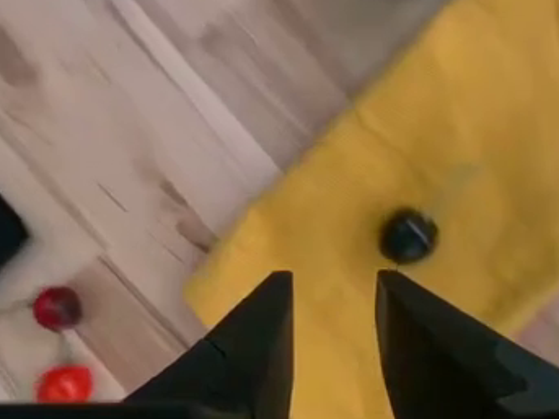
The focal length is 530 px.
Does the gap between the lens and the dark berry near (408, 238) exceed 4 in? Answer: Yes.
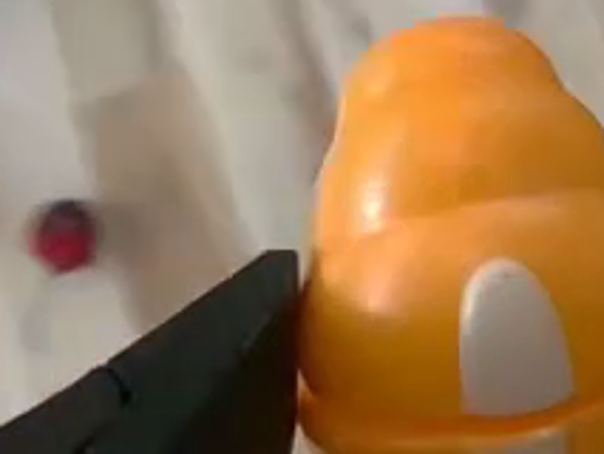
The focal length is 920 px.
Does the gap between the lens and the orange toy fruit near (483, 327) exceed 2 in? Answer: Yes.
